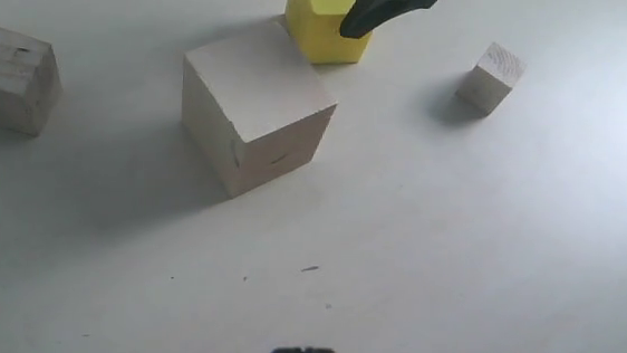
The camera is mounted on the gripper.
from the camera's view, the large pale wooden cube @ (3, 75) is, relative to the yellow cube @ (312, 19), on the left.
For the large pale wooden cube @ (3, 75) to get to the smallest cube @ (484, 88), it must be dragged across the image to the right.
